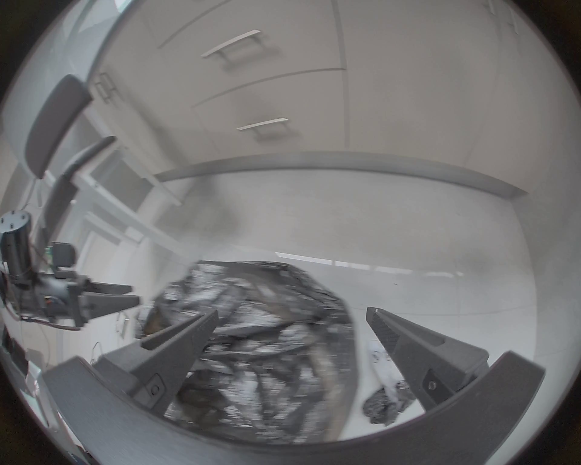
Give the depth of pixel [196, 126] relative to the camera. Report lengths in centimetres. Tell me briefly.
The camera is 43.4 centimeters from pixel [196, 126].

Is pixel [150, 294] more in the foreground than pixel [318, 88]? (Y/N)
N

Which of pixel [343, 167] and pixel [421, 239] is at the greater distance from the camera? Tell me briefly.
My answer is pixel [343, 167].

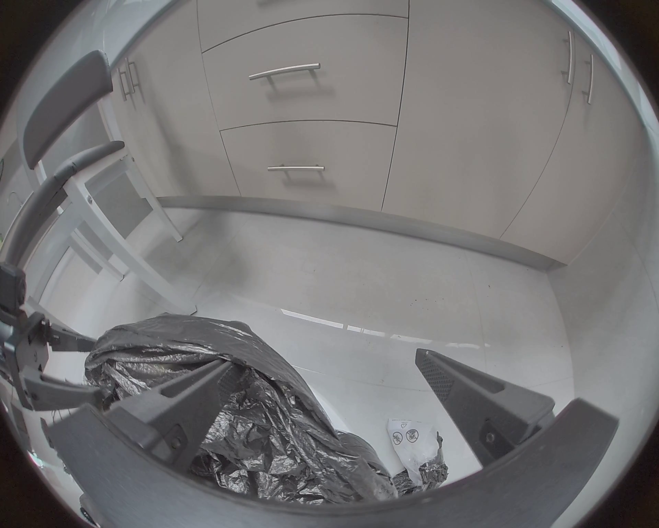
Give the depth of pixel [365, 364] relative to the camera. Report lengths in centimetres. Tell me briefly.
The camera is 34.1 centimeters from pixel [365, 364].

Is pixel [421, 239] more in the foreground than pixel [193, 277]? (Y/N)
N

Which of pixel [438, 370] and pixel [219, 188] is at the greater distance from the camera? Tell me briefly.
My answer is pixel [219, 188].

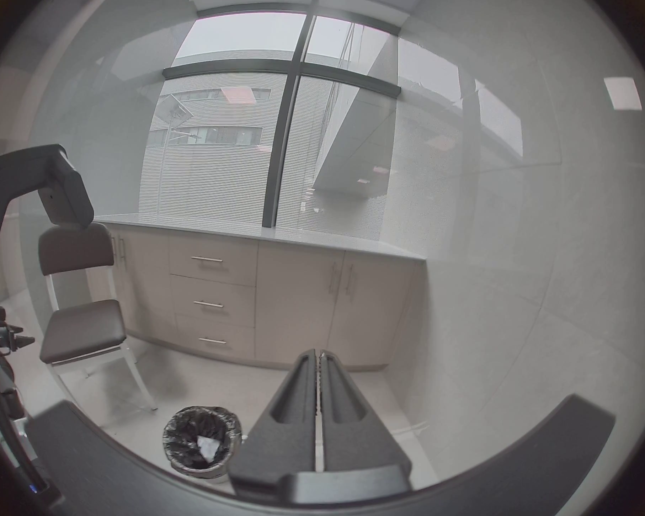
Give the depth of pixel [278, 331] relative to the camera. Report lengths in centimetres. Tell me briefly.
The camera is 86.8 centimeters from pixel [278, 331].

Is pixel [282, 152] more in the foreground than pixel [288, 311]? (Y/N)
N

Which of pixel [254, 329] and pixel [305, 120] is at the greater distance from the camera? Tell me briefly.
My answer is pixel [305, 120].

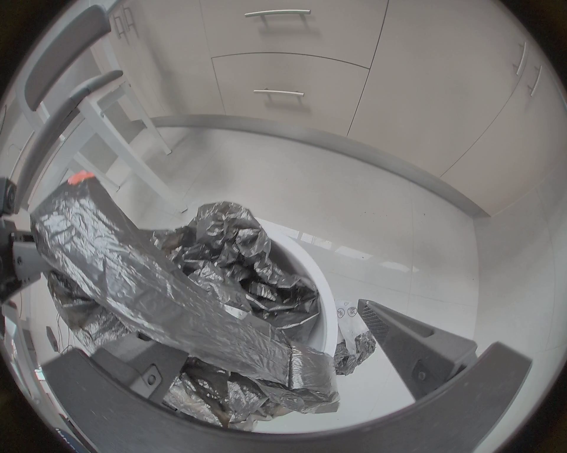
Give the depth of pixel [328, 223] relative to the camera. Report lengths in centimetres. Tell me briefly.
The camera is 44.5 centimeters from pixel [328, 223].

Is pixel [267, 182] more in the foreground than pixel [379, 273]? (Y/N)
N

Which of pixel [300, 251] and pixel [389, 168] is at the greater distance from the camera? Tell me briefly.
My answer is pixel [389, 168].

